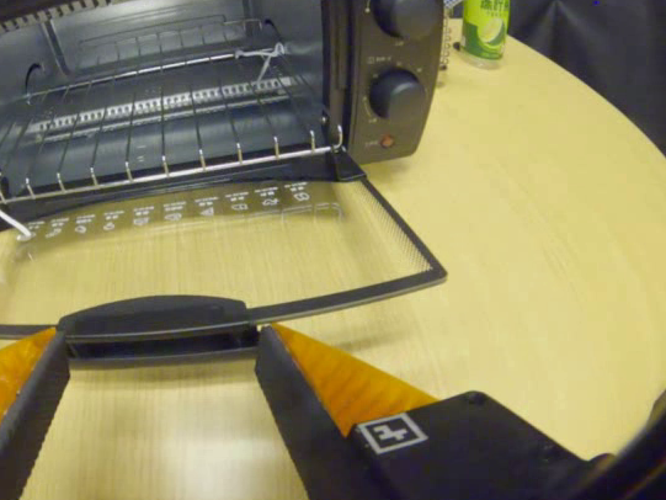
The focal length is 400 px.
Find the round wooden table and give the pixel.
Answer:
(548,224)

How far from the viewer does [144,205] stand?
25.6cm

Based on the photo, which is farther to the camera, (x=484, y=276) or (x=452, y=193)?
(x=452, y=193)

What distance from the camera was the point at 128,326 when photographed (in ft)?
0.448

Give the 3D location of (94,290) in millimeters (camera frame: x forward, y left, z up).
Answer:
(202, 136, -32)

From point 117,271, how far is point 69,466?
0.140m

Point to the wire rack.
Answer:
[154,125]

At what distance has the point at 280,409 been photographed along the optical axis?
0.402 ft

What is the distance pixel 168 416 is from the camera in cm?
16.5

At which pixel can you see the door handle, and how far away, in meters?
(160,324), 0.142 meters

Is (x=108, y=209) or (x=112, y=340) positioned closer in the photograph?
(x=112, y=340)

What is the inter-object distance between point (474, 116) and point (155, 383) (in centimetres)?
34.6

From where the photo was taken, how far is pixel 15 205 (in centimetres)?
21.4

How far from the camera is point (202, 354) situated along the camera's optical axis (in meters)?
0.146

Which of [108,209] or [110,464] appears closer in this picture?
[110,464]

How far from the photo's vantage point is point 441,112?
336mm

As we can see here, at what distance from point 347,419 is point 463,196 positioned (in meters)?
0.217

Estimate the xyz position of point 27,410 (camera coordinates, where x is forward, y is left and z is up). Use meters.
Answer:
(0.078, 0.075, -0.058)

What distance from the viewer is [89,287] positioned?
20.2 centimetres

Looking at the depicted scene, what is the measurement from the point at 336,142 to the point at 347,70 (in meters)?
0.055
